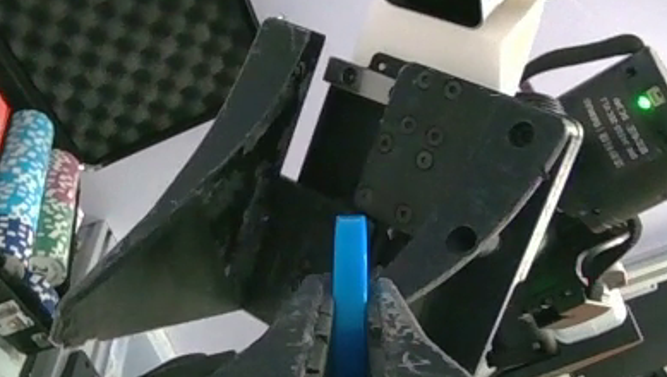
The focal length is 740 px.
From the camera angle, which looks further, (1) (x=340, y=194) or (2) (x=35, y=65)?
(2) (x=35, y=65)

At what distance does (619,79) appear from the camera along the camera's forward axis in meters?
0.270

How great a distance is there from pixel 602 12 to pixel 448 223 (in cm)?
65.8

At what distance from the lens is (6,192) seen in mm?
548

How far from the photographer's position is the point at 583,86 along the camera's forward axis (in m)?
0.281

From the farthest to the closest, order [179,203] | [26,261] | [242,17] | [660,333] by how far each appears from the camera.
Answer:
[660,333]
[242,17]
[26,261]
[179,203]

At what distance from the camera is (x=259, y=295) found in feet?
0.840

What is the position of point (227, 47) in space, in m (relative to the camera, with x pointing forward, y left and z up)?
(0.680, 0.096, 0.129)

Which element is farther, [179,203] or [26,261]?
[26,261]

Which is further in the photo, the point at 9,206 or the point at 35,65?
the point at 35,65

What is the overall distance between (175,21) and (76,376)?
0.312 metres

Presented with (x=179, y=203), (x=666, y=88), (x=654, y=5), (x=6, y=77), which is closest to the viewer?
(x=179, y=203)

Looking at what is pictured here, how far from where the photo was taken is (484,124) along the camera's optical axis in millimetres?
209

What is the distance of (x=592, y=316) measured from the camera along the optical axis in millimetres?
346

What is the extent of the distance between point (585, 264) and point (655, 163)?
80 millimetres

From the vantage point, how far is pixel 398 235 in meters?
0.226

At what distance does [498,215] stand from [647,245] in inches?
32.42

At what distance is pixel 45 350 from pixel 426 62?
46.9 cm

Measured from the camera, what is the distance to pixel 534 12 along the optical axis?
23.0 centimetres

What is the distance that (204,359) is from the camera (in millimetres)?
546

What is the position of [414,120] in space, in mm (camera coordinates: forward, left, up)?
(226, -25, 21)

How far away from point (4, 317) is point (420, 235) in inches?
16.13

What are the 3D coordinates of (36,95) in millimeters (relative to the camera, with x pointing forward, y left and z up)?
(652, 258, 82)
